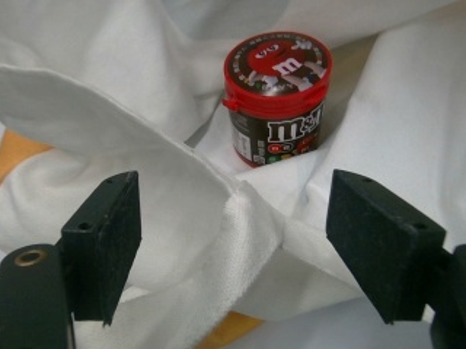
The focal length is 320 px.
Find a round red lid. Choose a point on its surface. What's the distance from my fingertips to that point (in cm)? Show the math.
Where the fingertips would meet: at (230, 192), depth ≈ 11.2 cm
Round red lid: at (278, 63), depth ≈ 18.5 cm
Forward = object depth - fingertip depth = 18.5 - 11.2 = 7.3 cm
Right of the fingertips ≈ 3.6 cm
Down from the fingertips ≈ -7.2 cm
Total distance = √(forward² + right² + down²) = √(7.3² + 3.6² + (-7.2)²) = 10.9 cm
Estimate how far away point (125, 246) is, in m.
0.09
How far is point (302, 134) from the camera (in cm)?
19.9
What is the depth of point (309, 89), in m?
0.17
